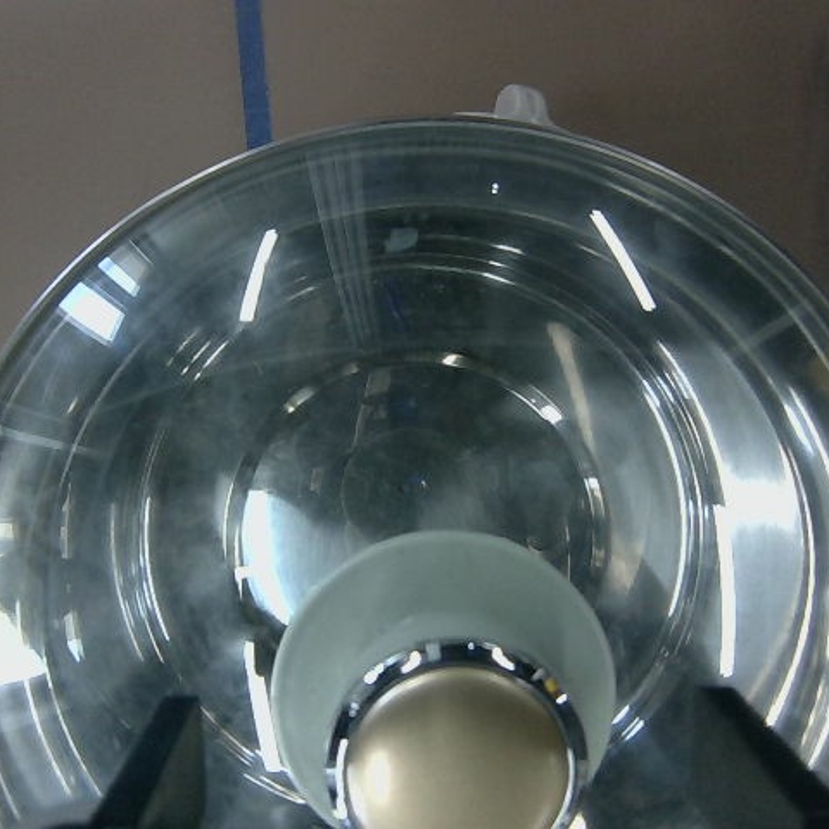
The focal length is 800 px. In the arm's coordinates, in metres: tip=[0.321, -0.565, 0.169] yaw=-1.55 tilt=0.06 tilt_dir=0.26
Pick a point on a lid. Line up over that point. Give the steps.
Lid: at (681, 436)
Going straight down, the gripper lands at: (441, 709)
Gap right in the picture ≈ 0.079 m
Gap up in the picture ≈ 0.047 m
Picture right, in the arm's axes = (cos(yaw), sin(yaw)) = (cos(-1.55), sin(-1.55)) = (0.021, -1.000)
Picture up, in the arm's axes = (-sin(yaw), cos(yaw)) = (1.000, 0.021)
Move = gap right × picture right + gap up × picture up = 0.079 × (0.021, -1.000) + 0.047 × (1.000, 0.021) = (0.049, -0.078) m
Goal = tip + move = (0.321, -0.565) + (0.049, -0.078) = (0.370, -0.643) m
Distance to move = √(0.049² + (-0.078)²) = 0.092 m
Lined up before the move (within 0.02 m)? 0.092 ≥ 0.02, so no
